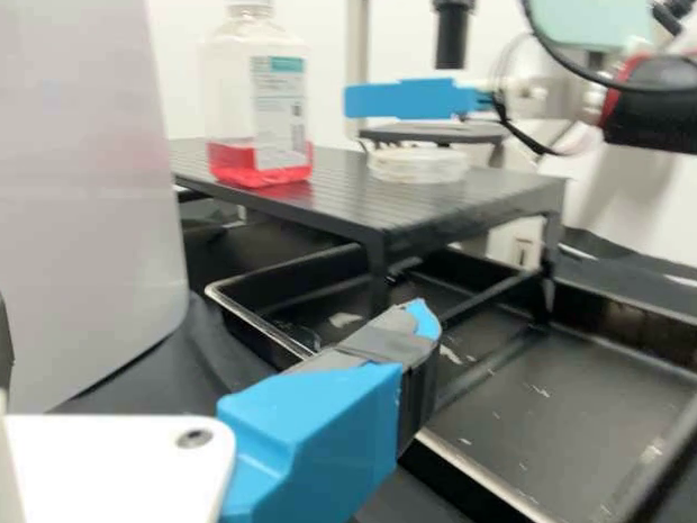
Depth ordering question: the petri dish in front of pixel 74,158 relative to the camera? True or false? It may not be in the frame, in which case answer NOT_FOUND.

False.

